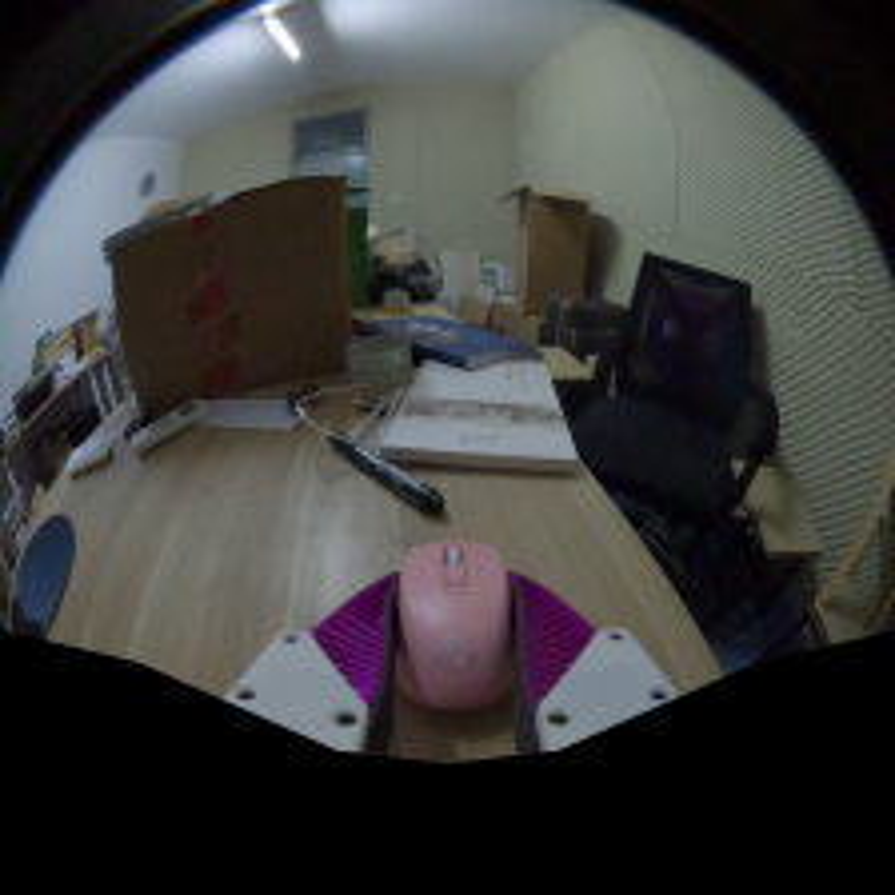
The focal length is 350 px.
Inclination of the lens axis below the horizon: 33°
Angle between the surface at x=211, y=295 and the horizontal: 90°
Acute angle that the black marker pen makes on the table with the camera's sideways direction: 42°
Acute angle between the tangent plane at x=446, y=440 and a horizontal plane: 2°
